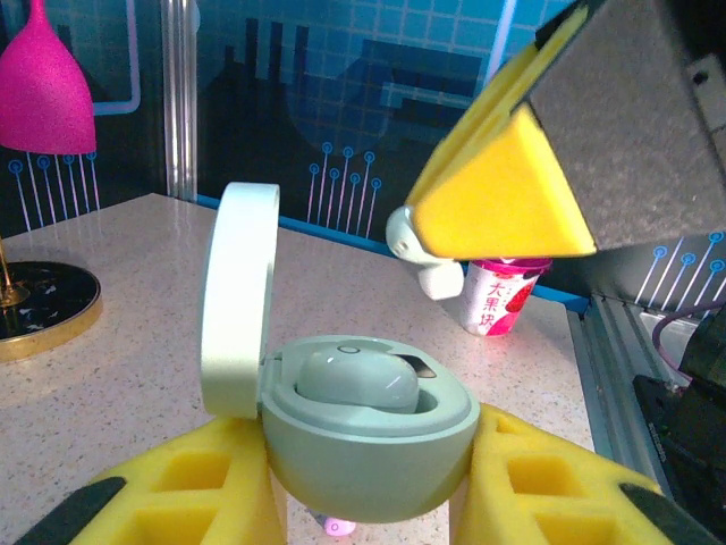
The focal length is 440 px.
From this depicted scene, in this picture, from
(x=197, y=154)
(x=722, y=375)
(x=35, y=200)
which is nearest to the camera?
(x=722, y=375)

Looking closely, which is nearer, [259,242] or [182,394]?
[259,242]

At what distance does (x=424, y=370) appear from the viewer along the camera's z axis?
9.0 cm

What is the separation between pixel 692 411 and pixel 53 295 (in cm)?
58.5

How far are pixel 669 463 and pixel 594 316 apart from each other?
28.2 centimetres

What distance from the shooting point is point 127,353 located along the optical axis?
397mm

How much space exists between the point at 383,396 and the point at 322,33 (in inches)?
27.45

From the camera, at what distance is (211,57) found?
28.53 inches

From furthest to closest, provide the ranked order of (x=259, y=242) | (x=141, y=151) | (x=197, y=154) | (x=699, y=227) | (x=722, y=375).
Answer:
(x=197, y=154), (x=141, y=151), (x=722, y=375), (x=699, y=227), (x=259, y=242)

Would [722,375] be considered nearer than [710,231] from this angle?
No

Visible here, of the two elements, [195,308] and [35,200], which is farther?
[35,200]

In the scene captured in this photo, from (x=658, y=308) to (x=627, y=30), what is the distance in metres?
0.685

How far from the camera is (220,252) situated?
0.199ft

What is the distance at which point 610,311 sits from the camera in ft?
2.024

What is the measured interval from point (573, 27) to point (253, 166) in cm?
73.2

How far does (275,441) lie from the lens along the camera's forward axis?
7.0 cm

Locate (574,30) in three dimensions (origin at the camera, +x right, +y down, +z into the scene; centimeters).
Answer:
(4.6, -5.2, 9.4)

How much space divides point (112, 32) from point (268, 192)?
72.4 cm

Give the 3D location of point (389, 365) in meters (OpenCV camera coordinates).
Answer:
(0.005, 0.016, 0.076)

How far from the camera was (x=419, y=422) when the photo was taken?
66 millimetres

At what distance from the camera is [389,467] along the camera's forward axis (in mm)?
64

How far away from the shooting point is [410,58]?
0.630m

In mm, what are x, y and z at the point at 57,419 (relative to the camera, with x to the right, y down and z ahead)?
(-225, 109, 322)
